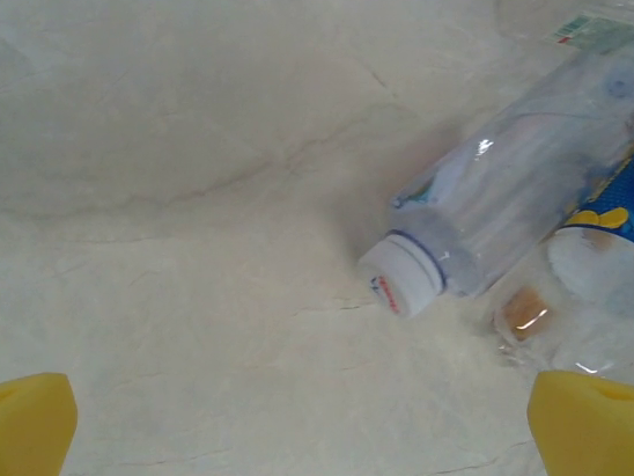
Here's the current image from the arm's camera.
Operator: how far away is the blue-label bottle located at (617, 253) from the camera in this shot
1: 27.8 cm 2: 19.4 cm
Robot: 2
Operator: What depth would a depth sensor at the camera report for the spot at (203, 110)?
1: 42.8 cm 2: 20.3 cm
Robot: 2
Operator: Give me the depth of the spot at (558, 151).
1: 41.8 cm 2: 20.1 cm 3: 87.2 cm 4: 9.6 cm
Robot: 2
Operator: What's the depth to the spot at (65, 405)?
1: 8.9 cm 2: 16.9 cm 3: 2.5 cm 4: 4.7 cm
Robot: 1
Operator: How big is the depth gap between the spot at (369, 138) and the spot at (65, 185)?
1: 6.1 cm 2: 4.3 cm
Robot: 2
